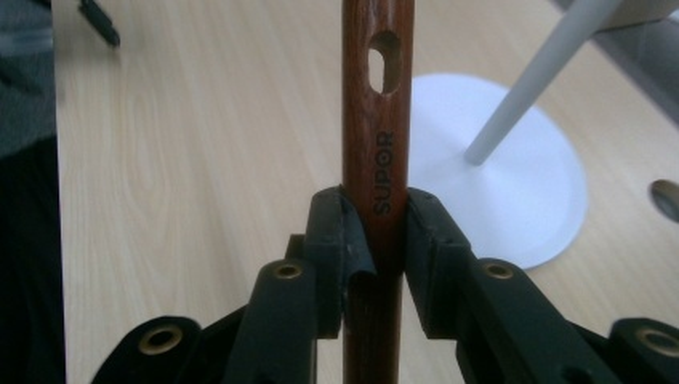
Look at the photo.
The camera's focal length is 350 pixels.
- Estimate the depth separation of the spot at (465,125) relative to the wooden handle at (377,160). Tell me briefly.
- Estimated 0.259 m.
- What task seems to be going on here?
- Gripping a utensil by its handle
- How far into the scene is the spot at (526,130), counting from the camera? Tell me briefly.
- 0.353 m.
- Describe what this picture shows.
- A black two-fingered gripper holds a dark reddish-brown wooden handle marked SUPOR above a light wood-grain table, with a round white base and its slanted pole behind it.
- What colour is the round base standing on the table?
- The round base is white.
